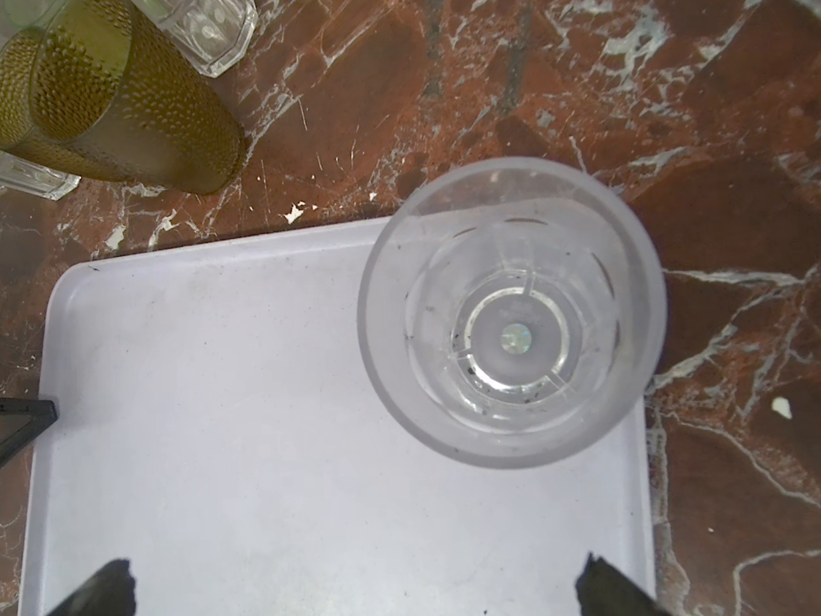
Which way along the left-right axis of the frame is the hand from the marble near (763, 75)?
Options: left | right
left
Does forward motion of 70 millimeters put the gripper's fingertips on the far side of the point level with the marble?
Options: Yes | No
No
Can you tell me which way the gripper should slide sideways to avoid the amber tumbler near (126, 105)?
Options: left | right
right
